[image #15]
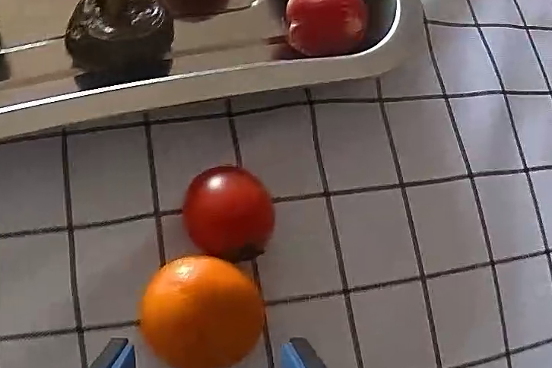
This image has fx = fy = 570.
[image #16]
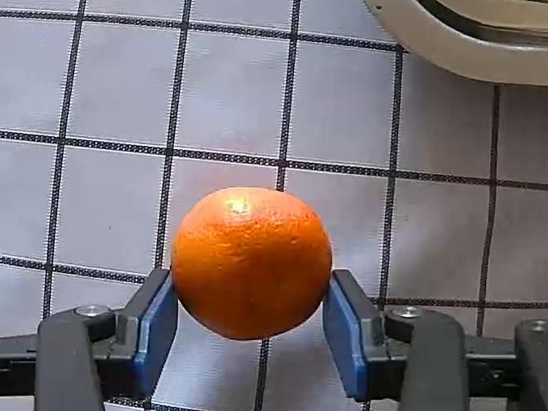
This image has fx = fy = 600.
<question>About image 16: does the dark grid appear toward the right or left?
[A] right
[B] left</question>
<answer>[A] right</answer>
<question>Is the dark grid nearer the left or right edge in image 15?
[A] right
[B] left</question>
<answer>[A] right</answer>
